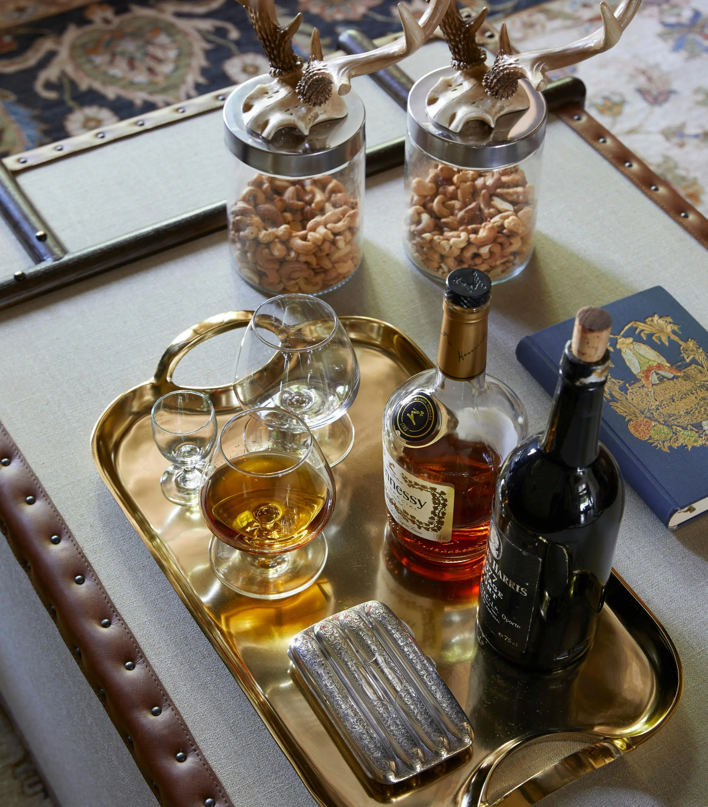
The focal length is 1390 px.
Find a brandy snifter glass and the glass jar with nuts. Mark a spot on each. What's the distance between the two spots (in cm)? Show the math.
Brandy snifter glass: pixel (267, 504), depth ≈ 87.9 cm
Glass jar with nuts: pixel (295, 200), depth ≈ 107.0 cm
Difference in the image plane ≈ 22.1 cm
Depth difference = 107.0 - 87.9 = 19.1 cm
Straight-line distance = √(difference in the image plane² + depth difference²) = √(22.1² + 19.1²) = 29.2 cm
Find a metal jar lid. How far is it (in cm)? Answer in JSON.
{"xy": [477, 133], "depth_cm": 102.2}
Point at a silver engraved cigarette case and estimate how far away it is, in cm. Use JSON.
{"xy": [381, 692], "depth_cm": 84.9}
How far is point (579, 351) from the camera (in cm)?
69.4
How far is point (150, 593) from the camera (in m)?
0.936
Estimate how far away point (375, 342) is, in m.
1.074
